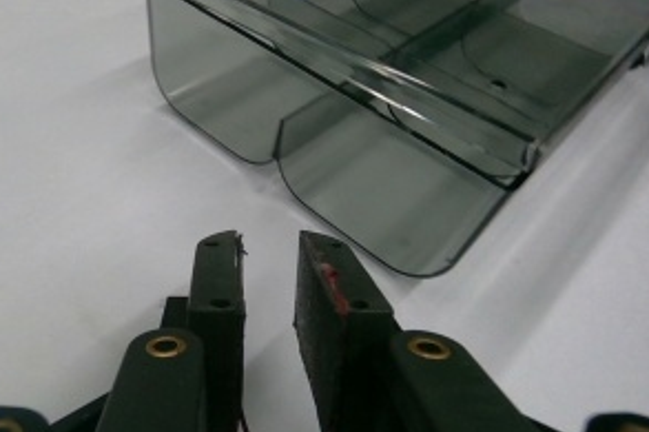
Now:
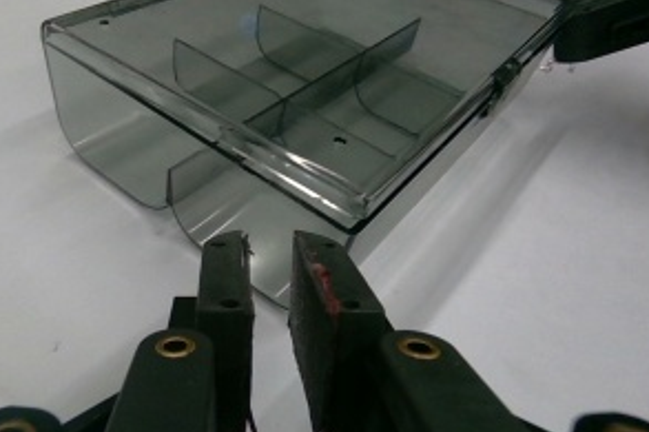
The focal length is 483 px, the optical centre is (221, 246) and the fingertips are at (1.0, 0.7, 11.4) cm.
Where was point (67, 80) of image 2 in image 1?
[169, 22]
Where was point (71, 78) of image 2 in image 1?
[175, 19]
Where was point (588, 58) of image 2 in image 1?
out of view
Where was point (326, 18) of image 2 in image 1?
out of view
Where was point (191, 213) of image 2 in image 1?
[299, 168]
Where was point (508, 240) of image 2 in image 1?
[639, 209]
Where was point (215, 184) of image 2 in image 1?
[330, 135]
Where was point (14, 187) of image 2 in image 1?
[107, 138]
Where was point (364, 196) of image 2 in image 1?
[535, 143]
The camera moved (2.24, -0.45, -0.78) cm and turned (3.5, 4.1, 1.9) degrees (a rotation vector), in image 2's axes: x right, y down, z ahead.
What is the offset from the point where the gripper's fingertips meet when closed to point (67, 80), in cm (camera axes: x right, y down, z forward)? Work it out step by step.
Same point in image 1: (169, 22)
Lens distortion: small
Without the rotation = (169, 22) rotated by (-3.5, -4.1, -1.9) degrees = (129, 57)
Parallax in x = 129 − 67 = 62 px
Pixels from centre = 129 − 221 = -92 px
Depth = (focal length × move right − pixels from centre × move ahead) / parallax = (483 × 2.24 − (-92) × (-0.78)) / 62 = (1081.92 − 71.76) / 62 = 1010.16 / 62 = 16.3 cm
Right of the camera = (x − centre x) × depth / focal length = (67 − 221) × 16.3 / 483 = -5.2 cm
Down from the camera = (y − centre y) × depth / focal length = (80 − 246) × 16.3 / 483 = -5.6 cm
From the fingertips = (right, down, depth) − fingertips = (-5.2, -5.6, 16.3) − (1.0, 0.7, 11.4) = (-6.2, -6.3, 4.9) cm
Would the fingertips close on that exact spot? no
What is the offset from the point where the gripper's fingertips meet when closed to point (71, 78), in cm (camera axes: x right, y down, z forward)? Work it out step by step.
Same point in image 1: (175, 19)
Lens distortion: small
Without the rotation = (175, 19) rotated by (-3.5, -4.1, -1.9) degrees = (135, 54)
Parallax in x = 135 − 71 = 64 px
Pixels from centre = 135 − 221 = -86 px
Depth = (focal length × move right − pixels from centre × move ahead) / parallax = (483 × 2.24 − (-86) × (-0.78)) / 64 = (1081.92 − 67.08) / 64 = 1014.84 / 64 = 15.9 cm
Right of the camera = (x − centre x) × depth / focal length = (71 − 221) × 15.9 / 483 = -4.9 cm
Down from the camera = (y − centre y) × depth / focal length = (78 − 246) × 15.9 / 483 = -5.5 cm
From the fingertips = (right, down, depth) − fingertips = (-4.9, -5.5, 15.9) − (1.0, 0.7, 11.4) = (-5.9, -6.2, 4.5) cm
Would the fingertips close on that exact spot? no
